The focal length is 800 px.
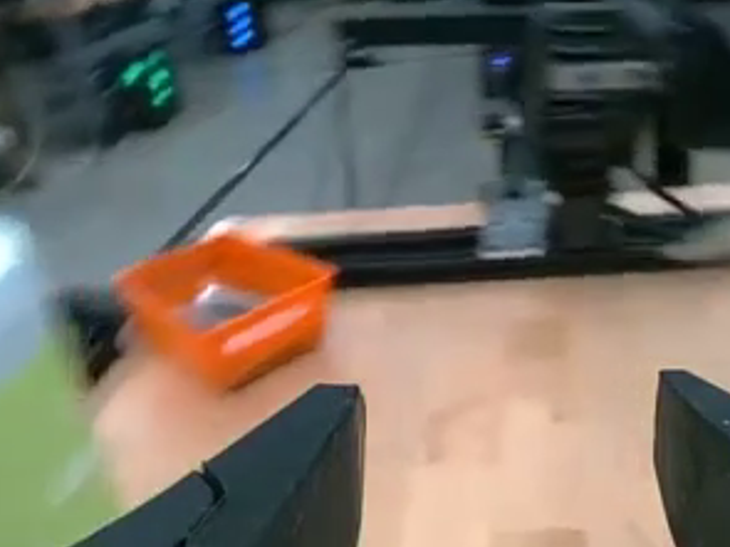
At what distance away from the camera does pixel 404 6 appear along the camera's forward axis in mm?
1203

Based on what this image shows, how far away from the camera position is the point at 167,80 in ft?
16.09

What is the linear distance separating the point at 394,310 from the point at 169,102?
461.7 centimetres

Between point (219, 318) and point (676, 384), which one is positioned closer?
point (676, 384)

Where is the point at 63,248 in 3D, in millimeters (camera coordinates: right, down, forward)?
(-1208, -102, 3331)

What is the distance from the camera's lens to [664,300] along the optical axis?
58.2cm

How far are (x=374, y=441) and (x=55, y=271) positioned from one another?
9.486ft

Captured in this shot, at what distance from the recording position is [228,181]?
12.255 feet

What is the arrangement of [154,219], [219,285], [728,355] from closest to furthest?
[728,355], [219,285], [154,219]

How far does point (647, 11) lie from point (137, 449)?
1.301ft

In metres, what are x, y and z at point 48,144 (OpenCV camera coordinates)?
(-1.777, -0.729, 4.661)

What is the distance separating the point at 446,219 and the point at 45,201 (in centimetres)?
354.0

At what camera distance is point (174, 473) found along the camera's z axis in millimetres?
495

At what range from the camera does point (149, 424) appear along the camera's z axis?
21.64 inches

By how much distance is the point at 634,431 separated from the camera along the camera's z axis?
0.46 m

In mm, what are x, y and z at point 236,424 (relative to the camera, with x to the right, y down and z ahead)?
(-83, 98, 532)

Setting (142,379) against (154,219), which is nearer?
(142,379)

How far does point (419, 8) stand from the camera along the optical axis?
1.18 metres

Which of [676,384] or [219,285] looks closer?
[676,384]

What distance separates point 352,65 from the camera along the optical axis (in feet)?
4.52

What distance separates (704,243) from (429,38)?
0.68m

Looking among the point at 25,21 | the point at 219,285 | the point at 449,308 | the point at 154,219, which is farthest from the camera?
the point at 25,21

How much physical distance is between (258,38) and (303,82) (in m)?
1.01
